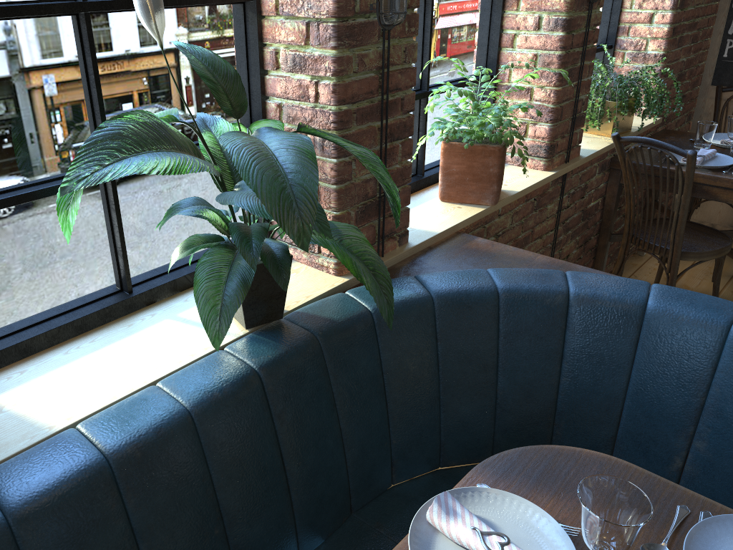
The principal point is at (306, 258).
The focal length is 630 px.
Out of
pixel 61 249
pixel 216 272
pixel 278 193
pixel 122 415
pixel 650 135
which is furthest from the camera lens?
pixel 650 135

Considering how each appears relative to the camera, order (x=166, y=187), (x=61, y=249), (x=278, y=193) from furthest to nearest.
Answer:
1. (x=166, y=187)
2. (x=61, y=249)
3. (x=278, y=193)

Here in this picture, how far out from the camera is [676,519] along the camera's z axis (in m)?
1.09

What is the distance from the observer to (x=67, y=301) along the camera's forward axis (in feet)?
4.66

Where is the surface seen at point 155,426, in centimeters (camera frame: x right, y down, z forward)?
(-27, 30, 112)

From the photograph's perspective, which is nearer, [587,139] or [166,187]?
[166,187]

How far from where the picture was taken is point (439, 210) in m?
2.07

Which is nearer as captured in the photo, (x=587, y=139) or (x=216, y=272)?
(x=216, y=272)

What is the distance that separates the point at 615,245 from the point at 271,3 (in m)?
2.60

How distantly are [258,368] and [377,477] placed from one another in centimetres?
49

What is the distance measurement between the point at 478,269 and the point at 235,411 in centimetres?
78

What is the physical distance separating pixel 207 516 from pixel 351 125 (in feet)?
3.00

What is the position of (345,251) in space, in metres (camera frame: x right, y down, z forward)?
(0.08, -0.02, 1.24)

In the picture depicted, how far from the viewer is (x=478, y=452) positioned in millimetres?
1646

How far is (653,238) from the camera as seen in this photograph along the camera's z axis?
2.75m

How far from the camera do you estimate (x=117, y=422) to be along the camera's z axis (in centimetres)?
113

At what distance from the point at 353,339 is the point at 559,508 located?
0.54 meters

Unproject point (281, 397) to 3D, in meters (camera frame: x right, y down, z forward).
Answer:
(-0.05, 0.29, 1.31)

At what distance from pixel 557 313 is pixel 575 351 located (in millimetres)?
103

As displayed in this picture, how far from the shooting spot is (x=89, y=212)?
4.59 feet

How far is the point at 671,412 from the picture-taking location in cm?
147

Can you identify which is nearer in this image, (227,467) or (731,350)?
(227,467)

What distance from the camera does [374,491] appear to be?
1549mm
